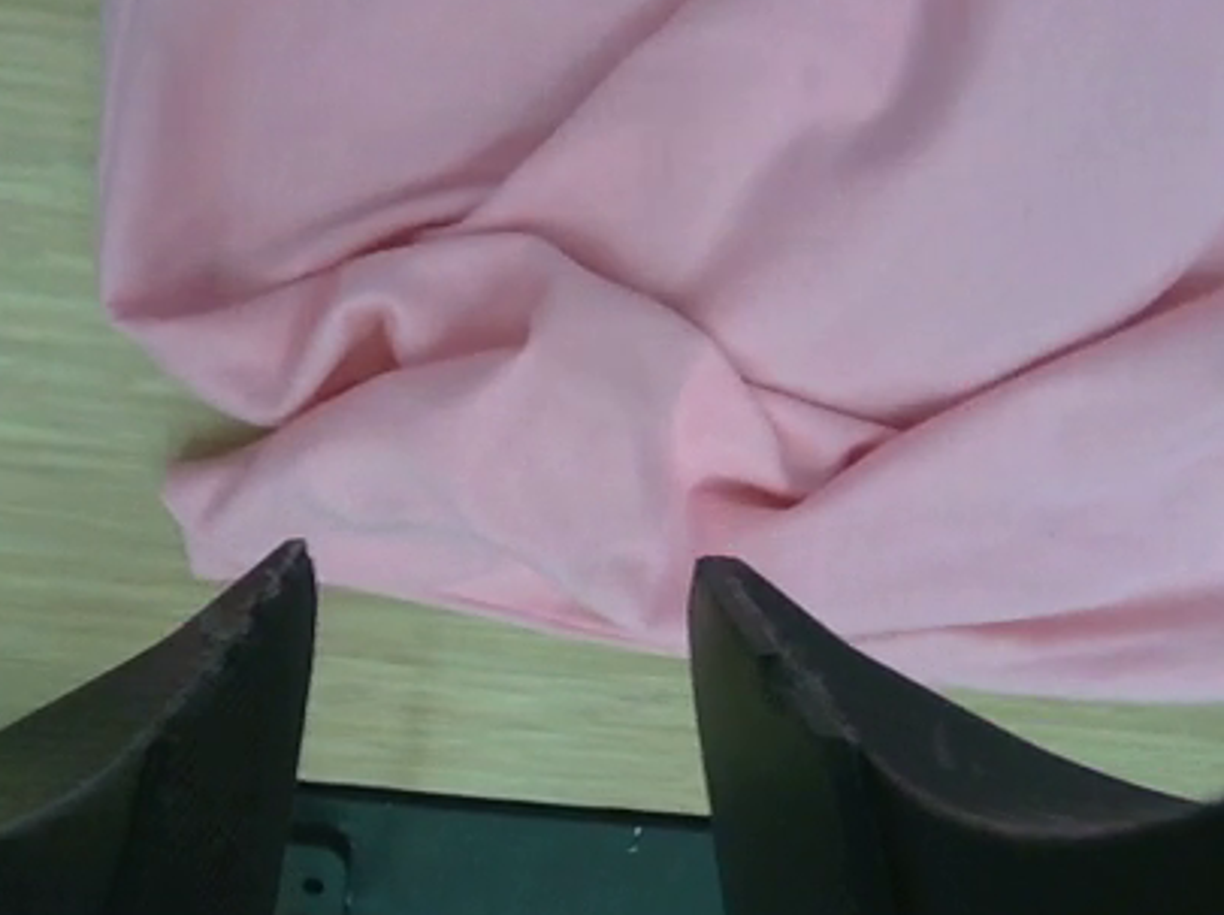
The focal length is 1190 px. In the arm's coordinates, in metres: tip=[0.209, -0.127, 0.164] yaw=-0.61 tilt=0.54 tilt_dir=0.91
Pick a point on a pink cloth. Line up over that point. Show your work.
Pink cloth: pixel (902, 158)
Where the gripper would land: (500, 327)
Error right in the picture ≈ 0.096 m
Error up in the picture ≈ 0.035 m
Picture right, in the arm's axes = (cos(yaw), sin(yaw)) = (cos(-0.61), sin(-0.61)) = (0.820, -0.573)
Picture up, in the arm's axes = (-sin(yaw), cos(yaw)) = (0.573, 0.820)
Move = error right × picture right + error up × picture up = 0.096 × (0.820, -0.573) + 0.035 × (0.573, 0.820) = (0.099, -0.026) m
New position = tip + move = (0.209, -0.127) + (0.099, -0.026) = (0.308, -0.153) m
Distance to move = √(0.099² + (-0.026)²) = 0.102 m
Lined up to begin with (within 0.02 m)? 0.102 ≥ 0.02, so no
